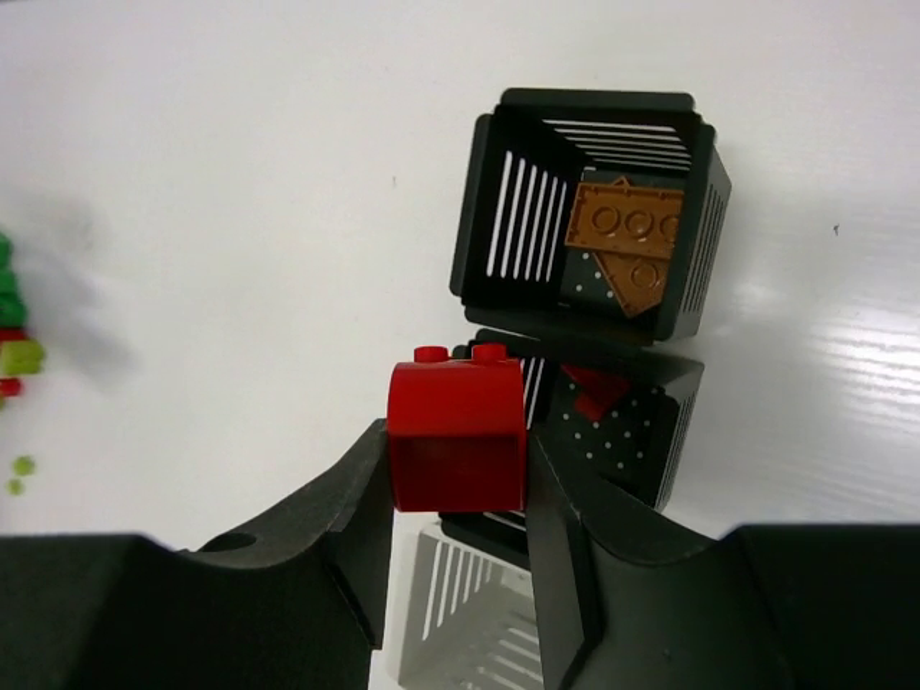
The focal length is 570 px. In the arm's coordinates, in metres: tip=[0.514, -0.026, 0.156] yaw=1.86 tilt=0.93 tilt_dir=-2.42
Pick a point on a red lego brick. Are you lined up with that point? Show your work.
Red lego brick: pixel (454, 410)
Going straight down, the gripper lands at: (459, 434)
Offset right in the picture ≈ 0.007 m
Offset up in the picture ≈ 0.008 m
Picture right, in the arm's axes = (cos(yaw), sin(yaw)) = (cos(1.86), sin(1.86)) = (-0.285, 0.958)
Picture up, in the arm's axes = (-sin(yaw), cos(yaw)) = (-0.958, -0.285)
Move = offset right × picture right + offset up × picture up = 0.007 × (-0.285, 0.958) + 0.008 × (-0.958, -0.285) = (-0.010, 0.004) m
Goal = tip + move = (0.514, -0.026) + (-0.010, 0.004) = (0.504, -0.022) m
Length of the move = √((-0.010)² + 0.004²) = 0.011 m
Lined up (within 0.02 m)? 0.011 < 0.02, so yes
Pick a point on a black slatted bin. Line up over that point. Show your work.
Black slatted bin: pixel (548, 140)
Going straight down, the gripper lands at: (459, 434)
Offset right in the picture ≈ -0.014 m (measured parallel to the ground, though from here the point appears right of the landing spot)
Offset up in the picture ≈ 0.107 m
Picture right, in the arm's axes = (cos(yaw), sin(yaw)) = (cos(1.86), sin(1.86)) = (-0.285, 0.958)
Picture up, in the arm's axes = (-sin(yaw), cos(yaw)) = (-0.958, -0.285)
Move = offset right × picture right + offset up × picture up = -0.014 × (-0.285, 0.958) + 0.107 × (-0.958, -0.285) = (-0.099, -0.044) m
Goal = tip + move = (0.514, -0.026) + (-0.099, -0.044) = (0.415, -0.070) m
Length of the move = √((-0.099)² + (-0.044)²) = 0.108 m
Lined up before the move (within 0.02 m)? 0.108 ≥ 0.02, so no
